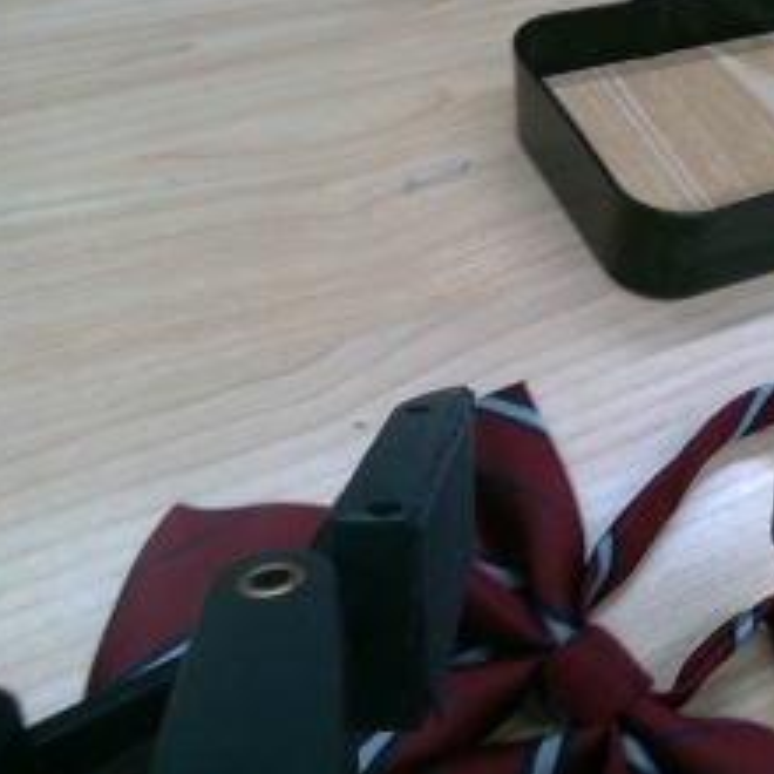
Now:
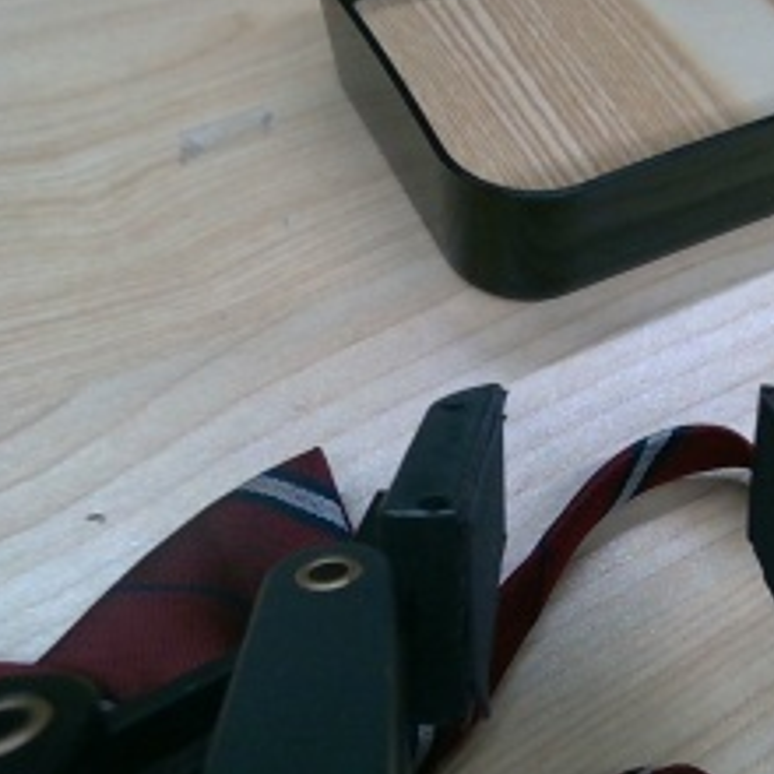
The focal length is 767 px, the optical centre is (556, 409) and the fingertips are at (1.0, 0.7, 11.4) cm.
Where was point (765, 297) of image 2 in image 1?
out of view
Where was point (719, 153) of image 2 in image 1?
out of view
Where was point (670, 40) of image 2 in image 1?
[772, 116]
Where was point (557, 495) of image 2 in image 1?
[680, 437]
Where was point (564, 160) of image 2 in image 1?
[693, 198]
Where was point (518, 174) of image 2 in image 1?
[666, 203]
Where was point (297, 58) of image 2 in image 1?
[485, 122]
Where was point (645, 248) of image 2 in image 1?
[752, 267]
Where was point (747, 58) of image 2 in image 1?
out of view
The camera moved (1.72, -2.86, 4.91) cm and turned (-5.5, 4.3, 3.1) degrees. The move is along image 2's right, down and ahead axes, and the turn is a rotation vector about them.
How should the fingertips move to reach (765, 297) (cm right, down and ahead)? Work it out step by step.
Same point in image 1: out of view, so can't triangulate
Estimated depth ≈ 16.2 cm
Right of the camera = (x - centre x) × depth / focal length = (765 - 556) × 16.2 / 767 = 4.4 cm
Down from the camera = (y - centre y) × depth / focal length = (297 - 409) × 16.2 / 767 = -2.4 cm
Offset = (right, down, depth) - fingertips = (4.4, -2.4, 16.2) - (1.0, 0.7, 11.4) = (3.4, -3.1, 4.8) cm
Would closing now pinch that exact spot? no
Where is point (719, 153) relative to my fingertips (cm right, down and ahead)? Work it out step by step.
Same point in image 1: out of view, so can't triangulate
Estimated depth ≈ 14.3 cm
Right of the camera = (x - centre x) × depth / focal length = (719 - 556) × 14.3 / 767 = 3.0 cm
Down from the camera = (y - centre y) × depth / focal length = (153 - 409) × 14.3 / 767 = -4.8 cm
Offset = (right, down, depth) - fingertips = (3.0, -4.8, 14.3) - (1.0, 0.7, 11.4) = (2.0, -5.5, 2.9) cm
Would closing now pinch that exact spot? no
